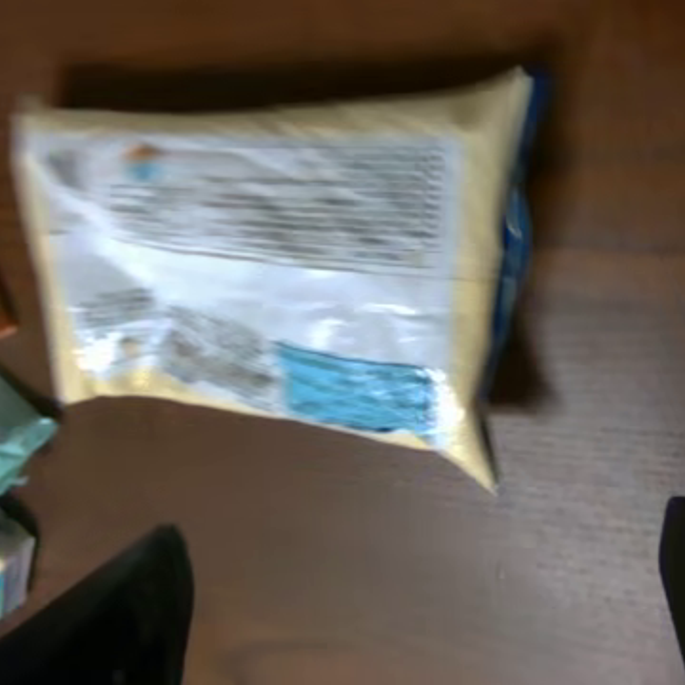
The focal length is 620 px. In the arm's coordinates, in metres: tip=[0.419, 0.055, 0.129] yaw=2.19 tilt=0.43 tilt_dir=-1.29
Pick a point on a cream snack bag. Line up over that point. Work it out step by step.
Cream snack bag: pixel (276, 248)
Where the gripper would land: (565, 338)
Gap right in the picture ≈ -0.086 m
Gap up in the picture ≈ 0.032 m
Picture right, in the arm's axes = (cos(yaw), sin(yaw)) = (cos(2.19), sin(2.19)) = (-0.580, 0.814)
Picture up, in the arm's axes = (-sin(yaw), cos(yaw)) = (-0.814, -0.580)
Move = gap right × picture right + gap up × picture up = -0.086 × (-0.580, 0.814) + 0.032 × (-0.814, -0.580) = (0.024, -0.089) m
New position = tip + move = (0.419, 0.055) + (0.024, -0.089) = (0.443, -0.034) m
Distance to move = √(0.024² + (-0.089)²) = 0.092 m
Lined up before the move (within 0.02 m)? 0.092 ≥ 0.02, so no
